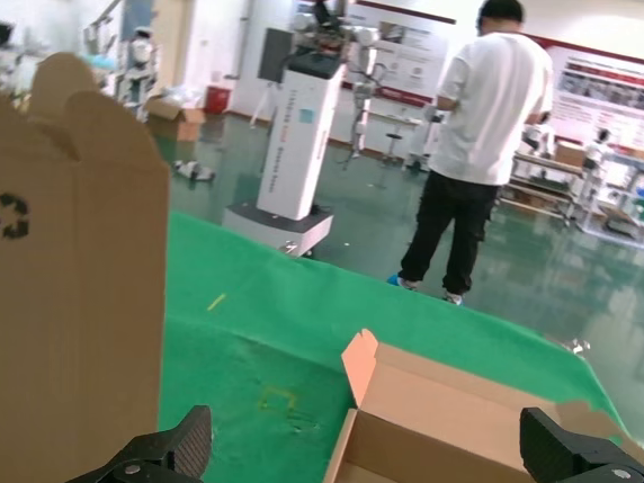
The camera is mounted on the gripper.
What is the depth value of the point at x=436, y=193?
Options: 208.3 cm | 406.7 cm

208.3 cm

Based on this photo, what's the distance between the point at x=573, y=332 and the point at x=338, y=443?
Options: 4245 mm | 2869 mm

2869 mm

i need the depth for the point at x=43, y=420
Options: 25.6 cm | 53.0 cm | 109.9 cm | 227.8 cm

25.6 cm

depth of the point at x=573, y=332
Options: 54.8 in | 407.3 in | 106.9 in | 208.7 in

106.9 in

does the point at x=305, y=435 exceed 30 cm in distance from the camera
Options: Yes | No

Yes

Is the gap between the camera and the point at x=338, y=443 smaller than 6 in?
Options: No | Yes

No

